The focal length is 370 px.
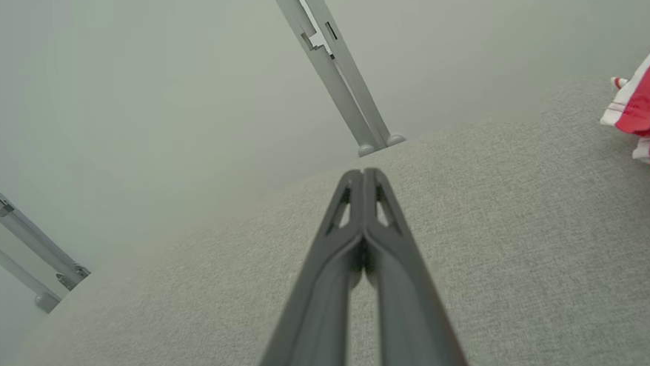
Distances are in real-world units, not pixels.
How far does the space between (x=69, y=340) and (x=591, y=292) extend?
0.55 meters

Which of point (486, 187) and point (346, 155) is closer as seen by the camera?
point (486, 187)

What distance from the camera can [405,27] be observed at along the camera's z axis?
2.047 ft

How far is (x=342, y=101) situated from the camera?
29.12 inches

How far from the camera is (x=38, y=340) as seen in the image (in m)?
0.54

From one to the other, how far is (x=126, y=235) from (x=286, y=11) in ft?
2.60

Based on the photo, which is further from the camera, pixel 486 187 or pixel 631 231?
pixel 486 187

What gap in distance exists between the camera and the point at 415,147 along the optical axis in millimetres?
415

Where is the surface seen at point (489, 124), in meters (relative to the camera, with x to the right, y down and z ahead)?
(0.175, -0.062, 0.372)

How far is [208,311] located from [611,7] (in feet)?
2.40

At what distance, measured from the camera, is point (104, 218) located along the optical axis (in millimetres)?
1061

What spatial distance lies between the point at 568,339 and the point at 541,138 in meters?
0.18

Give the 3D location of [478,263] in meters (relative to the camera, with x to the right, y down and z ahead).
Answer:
(0.102, 0.053, 0.240)

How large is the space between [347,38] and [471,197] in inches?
18.39

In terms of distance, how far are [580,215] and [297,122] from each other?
2.032 ft

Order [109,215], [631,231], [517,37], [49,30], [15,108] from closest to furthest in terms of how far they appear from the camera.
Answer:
1. [631,231]
2. [517,37]
3. [49,30]
4. [15,108]
5. [109,215]

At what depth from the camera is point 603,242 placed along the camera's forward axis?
0.20 meters

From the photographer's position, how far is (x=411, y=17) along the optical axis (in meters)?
0.61

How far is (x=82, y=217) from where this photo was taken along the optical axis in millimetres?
1071

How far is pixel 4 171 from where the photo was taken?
1.02 metres

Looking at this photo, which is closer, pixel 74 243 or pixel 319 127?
pixel 319 127

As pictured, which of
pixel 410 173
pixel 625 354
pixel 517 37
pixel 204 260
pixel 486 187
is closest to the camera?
pixel 625 354

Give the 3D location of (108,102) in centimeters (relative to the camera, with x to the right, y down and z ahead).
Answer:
(-48.5, -18.1, 83.8)
